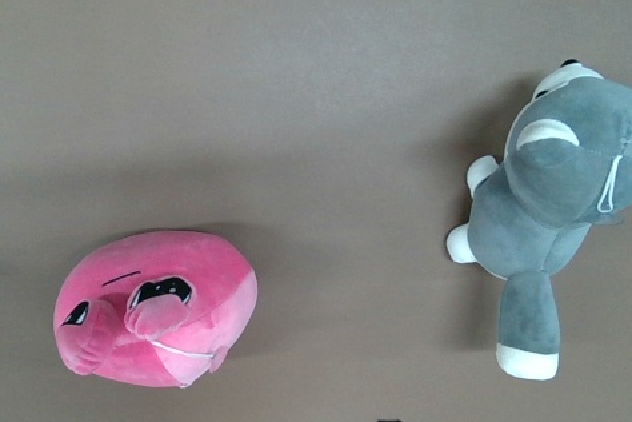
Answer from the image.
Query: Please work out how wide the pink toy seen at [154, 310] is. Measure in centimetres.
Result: That'd be about 17.3 cm.
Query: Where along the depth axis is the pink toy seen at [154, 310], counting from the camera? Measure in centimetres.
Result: Its depth is about 36.8 cm.
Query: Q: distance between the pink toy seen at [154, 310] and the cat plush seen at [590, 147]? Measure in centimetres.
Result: Roughly 33.8 cm.
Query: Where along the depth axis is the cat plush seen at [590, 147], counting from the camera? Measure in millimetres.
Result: I'd say 374 mm.
